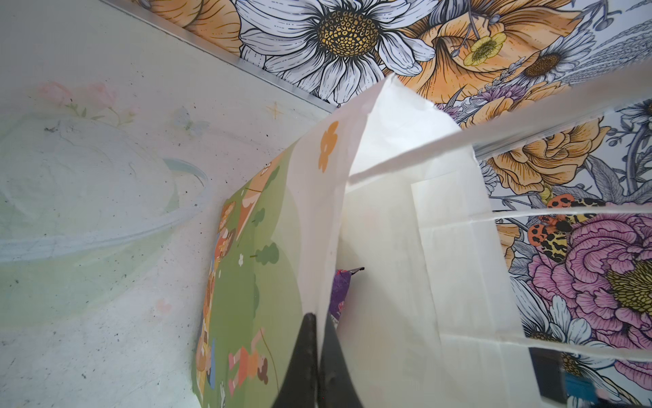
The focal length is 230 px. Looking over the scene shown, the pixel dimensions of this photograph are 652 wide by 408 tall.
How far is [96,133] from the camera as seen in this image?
0.259m

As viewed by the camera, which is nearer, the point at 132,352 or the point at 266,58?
the point at 132,352

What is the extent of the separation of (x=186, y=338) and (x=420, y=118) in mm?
310

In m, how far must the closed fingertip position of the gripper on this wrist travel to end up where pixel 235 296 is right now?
0.111

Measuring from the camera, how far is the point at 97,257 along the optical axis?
233mm

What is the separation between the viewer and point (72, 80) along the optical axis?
260mm

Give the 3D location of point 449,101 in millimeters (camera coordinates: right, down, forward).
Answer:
(308, -208, 534)

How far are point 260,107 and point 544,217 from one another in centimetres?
72.5

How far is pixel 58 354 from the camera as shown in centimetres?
20.3

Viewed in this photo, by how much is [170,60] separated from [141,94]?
71 millimetres

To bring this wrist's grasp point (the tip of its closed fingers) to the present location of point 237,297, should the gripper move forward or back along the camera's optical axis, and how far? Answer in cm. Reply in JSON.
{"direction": "forward", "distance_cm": 8.4}

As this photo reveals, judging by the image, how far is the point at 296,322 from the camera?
103mm

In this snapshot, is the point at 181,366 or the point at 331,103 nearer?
the point at 181,366

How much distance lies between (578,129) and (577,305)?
38.5 cm

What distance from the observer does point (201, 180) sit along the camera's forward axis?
0.311m

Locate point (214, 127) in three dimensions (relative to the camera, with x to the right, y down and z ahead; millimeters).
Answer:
(-154, -97, 342)

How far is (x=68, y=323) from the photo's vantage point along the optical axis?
0.210 meters

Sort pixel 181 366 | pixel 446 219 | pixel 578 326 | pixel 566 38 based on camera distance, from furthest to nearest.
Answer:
1. pixel 578 326
2. pixel 566 38
3. pixel 181 366
4. pixel 446 219

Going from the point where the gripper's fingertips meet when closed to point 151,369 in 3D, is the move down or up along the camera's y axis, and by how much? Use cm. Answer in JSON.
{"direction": "down", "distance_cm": 11.4}

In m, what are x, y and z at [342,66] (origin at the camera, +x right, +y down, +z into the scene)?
(0.049, -0.235, 0.445)

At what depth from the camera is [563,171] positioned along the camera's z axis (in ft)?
1.850

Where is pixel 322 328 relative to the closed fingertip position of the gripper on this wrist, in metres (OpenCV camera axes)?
(0.002, -0.007, -0.012)

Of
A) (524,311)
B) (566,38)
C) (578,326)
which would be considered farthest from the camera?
(524,311)

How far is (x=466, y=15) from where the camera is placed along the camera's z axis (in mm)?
362

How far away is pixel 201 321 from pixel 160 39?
36.5cm

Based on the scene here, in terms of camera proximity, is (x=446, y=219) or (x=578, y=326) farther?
(x=578, y=326)

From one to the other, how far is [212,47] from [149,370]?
1.422ft
